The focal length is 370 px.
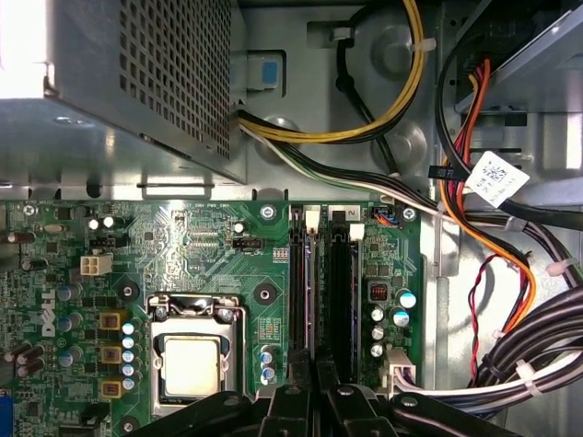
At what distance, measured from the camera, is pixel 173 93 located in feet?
0.323

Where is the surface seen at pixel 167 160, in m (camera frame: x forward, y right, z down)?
(0.112, -0.038, -0.018)

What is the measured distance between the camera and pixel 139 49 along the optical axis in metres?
0.079

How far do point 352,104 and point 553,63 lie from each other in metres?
0.092

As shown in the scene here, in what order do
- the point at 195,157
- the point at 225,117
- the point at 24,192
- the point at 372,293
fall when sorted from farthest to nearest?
the point at 24,192 → the point at 372,293 → the point at 225,117 → the point at 195,157

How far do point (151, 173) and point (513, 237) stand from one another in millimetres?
180

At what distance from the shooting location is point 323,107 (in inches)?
7.87

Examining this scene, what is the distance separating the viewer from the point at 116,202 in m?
0.197

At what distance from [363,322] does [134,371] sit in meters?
0.123

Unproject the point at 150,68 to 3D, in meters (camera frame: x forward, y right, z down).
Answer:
(0.084, -0.033, -0.035)

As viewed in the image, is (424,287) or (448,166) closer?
(448,166)

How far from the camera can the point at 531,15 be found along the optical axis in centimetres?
12.3

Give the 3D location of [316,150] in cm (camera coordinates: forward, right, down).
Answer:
(19.6, 1.3, -3.6)

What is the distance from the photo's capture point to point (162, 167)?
0.130 metres

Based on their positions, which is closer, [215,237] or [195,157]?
[195,157]

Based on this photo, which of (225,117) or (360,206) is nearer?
(225,117)

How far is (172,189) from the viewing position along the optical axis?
19.9 cm

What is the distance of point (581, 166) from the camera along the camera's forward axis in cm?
18.7

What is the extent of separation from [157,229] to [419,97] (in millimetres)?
158

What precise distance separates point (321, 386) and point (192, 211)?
0.116m

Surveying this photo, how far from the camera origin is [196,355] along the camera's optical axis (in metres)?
0.188

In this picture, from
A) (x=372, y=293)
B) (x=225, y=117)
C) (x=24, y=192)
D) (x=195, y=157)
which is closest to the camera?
(x=195, y=157)

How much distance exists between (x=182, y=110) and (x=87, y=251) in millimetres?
130
